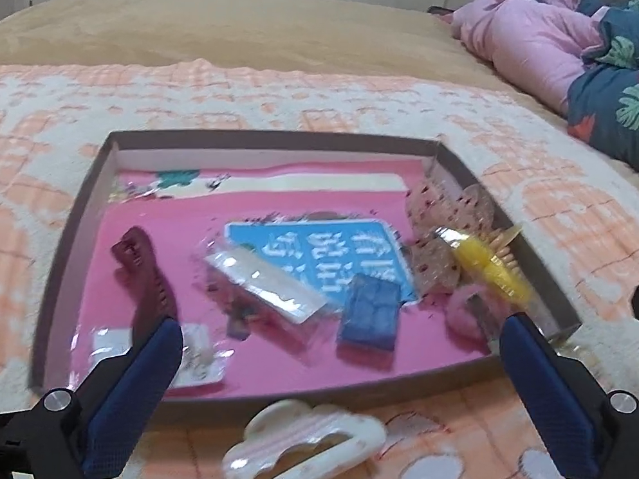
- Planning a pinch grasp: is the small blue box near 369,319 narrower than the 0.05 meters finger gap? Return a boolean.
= True
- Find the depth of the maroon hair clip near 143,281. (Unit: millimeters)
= 191
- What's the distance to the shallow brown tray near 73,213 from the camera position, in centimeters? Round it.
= 20
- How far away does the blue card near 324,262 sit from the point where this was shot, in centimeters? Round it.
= 26
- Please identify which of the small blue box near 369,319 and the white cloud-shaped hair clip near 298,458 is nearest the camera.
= white cloud-shaped hair clip
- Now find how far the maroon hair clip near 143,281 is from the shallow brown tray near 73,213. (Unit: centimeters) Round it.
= 7
